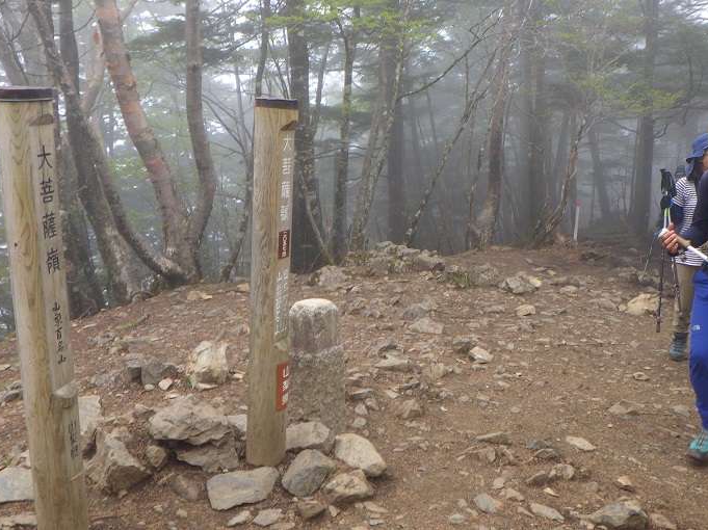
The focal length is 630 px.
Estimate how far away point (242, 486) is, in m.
3.426
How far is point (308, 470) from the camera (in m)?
3.506
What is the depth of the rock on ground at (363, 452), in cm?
377.7
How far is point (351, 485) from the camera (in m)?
3.441
